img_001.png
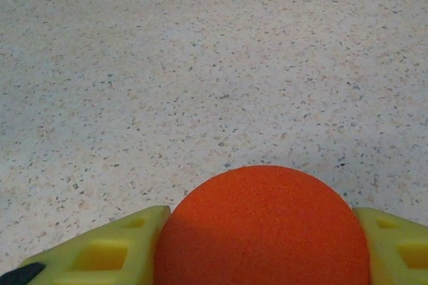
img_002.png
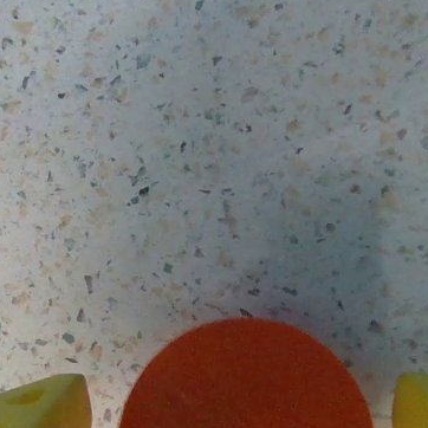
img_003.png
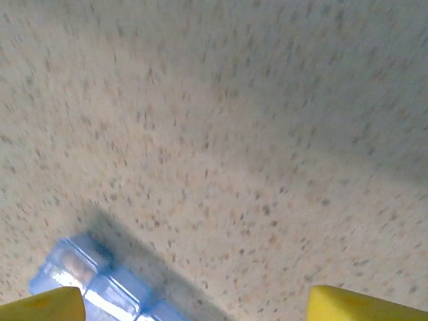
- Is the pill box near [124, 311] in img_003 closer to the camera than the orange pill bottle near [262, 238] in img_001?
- No
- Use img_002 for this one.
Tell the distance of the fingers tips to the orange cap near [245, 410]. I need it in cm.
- 0.6 centimetres
